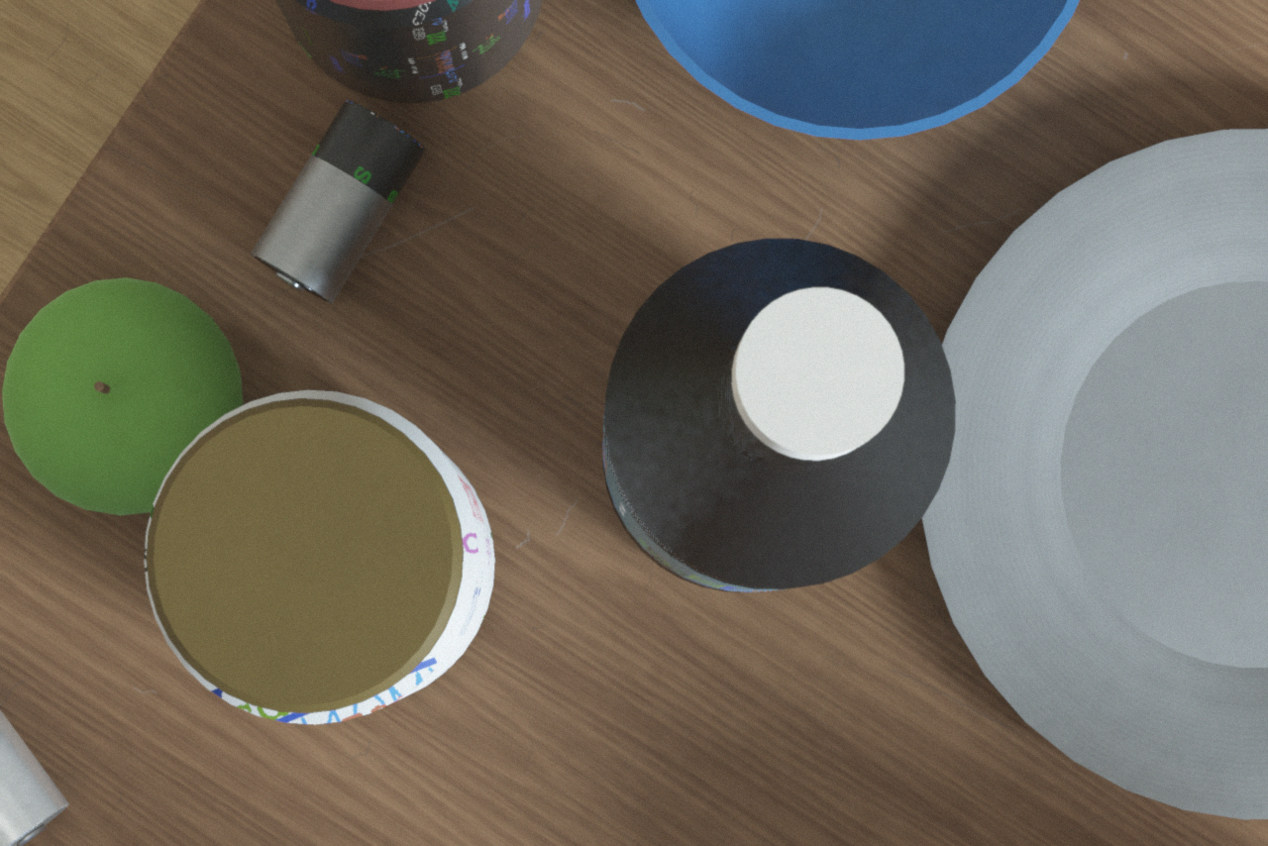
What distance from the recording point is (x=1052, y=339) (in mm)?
830

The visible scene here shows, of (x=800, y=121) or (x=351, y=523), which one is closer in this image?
(x=351, y=523)

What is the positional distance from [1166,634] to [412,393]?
219 mm

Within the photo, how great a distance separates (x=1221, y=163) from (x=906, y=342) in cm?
23.0

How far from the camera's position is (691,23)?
82.5cm

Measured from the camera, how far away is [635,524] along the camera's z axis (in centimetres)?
70.8

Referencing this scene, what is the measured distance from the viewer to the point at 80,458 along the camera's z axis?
2.564 ft

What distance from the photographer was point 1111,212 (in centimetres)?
82.8

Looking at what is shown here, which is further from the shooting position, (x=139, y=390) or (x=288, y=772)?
(x=288, y=772)

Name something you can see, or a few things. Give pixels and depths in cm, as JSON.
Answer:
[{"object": "bottle", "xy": [776, 417], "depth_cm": 53.6}]

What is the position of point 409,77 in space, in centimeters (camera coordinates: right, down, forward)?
(-5.9, -9.1, 79.6)

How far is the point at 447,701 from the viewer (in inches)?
32.76

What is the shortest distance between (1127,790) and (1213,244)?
152mm

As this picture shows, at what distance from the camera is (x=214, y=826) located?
0.829 metres

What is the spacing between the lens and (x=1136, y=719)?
822 mm

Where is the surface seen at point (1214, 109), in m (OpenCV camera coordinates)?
(0.162, -0.088, 0.845)

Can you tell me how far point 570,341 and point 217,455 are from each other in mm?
167

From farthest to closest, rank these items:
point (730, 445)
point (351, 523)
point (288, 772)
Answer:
point (288, 772) > point (351, 523) > point (730, 445)
